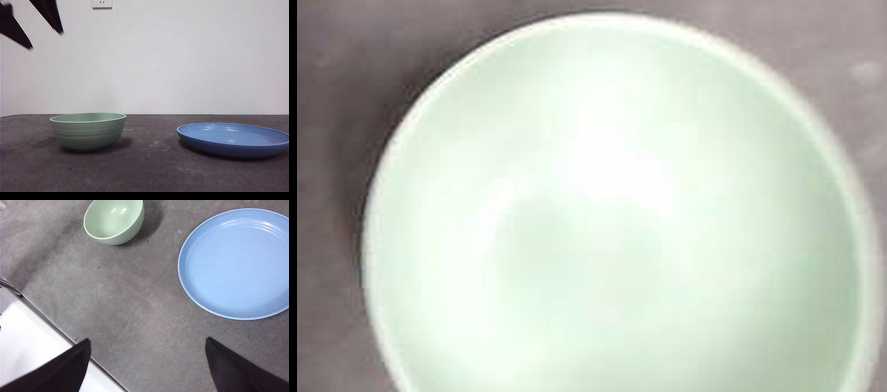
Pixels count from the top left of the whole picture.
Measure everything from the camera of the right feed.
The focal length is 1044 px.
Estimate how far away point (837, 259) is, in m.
0.296
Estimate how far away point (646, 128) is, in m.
0.316
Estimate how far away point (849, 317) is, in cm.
28.8
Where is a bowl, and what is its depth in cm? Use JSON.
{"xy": [623, 266], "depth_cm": 32.2}
